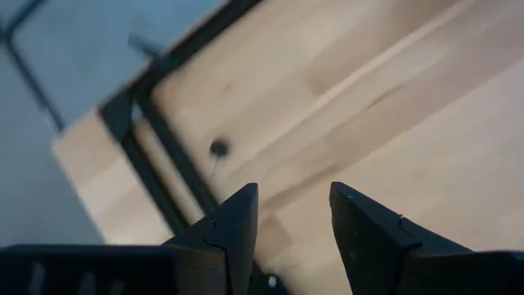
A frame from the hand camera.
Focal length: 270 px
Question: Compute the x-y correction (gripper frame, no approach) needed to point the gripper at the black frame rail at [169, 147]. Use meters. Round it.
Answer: left: 0.14 m, down: 0.06 m

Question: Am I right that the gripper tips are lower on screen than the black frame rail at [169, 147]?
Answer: yes

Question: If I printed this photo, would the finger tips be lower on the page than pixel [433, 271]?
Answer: no

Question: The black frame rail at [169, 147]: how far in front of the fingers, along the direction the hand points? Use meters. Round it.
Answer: 0.24 m

